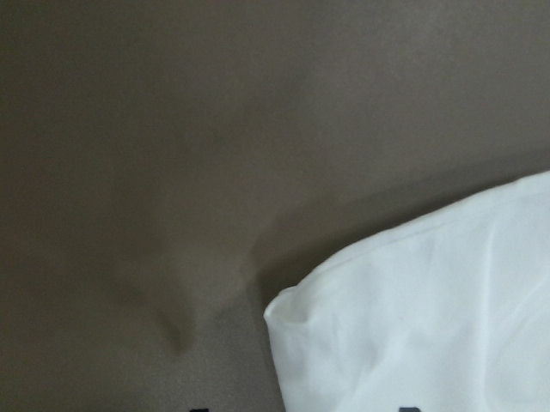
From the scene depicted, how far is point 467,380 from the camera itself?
0.204 metres

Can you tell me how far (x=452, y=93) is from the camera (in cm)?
17.8

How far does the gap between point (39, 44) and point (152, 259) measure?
82 mm

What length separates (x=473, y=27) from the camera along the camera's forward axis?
0.176 m

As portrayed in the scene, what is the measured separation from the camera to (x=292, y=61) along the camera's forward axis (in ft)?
0.504

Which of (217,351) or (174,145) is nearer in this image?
(174,145)

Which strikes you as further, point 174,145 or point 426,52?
point 426,52

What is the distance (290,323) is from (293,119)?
83 mm

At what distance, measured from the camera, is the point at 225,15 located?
0.143 meters

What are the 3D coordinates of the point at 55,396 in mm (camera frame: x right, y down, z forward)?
(-84, 72, 152)

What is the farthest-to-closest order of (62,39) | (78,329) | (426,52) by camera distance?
1. (426,52)
2. (78,329)
3. (62,39)

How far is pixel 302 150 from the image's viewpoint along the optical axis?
0.532ft

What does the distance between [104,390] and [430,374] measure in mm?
150

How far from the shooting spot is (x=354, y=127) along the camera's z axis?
0.167 meters

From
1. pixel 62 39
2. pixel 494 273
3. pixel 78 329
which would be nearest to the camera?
pixel 62 39

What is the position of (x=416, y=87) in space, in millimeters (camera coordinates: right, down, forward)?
(61, -52, 172)

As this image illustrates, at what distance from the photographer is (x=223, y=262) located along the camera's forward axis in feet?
0.530

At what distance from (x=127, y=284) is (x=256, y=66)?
96 millimetres

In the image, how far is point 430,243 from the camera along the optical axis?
0.184 metres

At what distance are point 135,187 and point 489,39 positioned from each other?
0.166 metres

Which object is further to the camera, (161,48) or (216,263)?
(216,263)

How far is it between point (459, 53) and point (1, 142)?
0.183m

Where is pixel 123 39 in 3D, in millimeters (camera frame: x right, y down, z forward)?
(-51, -57, 135)
